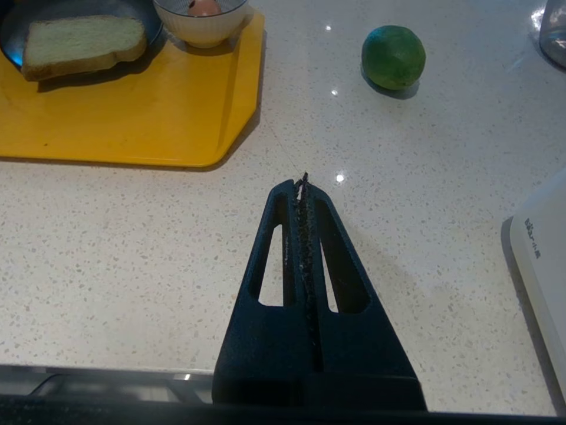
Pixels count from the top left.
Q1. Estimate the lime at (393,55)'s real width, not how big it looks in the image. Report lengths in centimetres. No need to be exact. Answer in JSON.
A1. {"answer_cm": 7}

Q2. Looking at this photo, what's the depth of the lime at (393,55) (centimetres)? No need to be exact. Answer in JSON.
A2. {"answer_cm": 41}

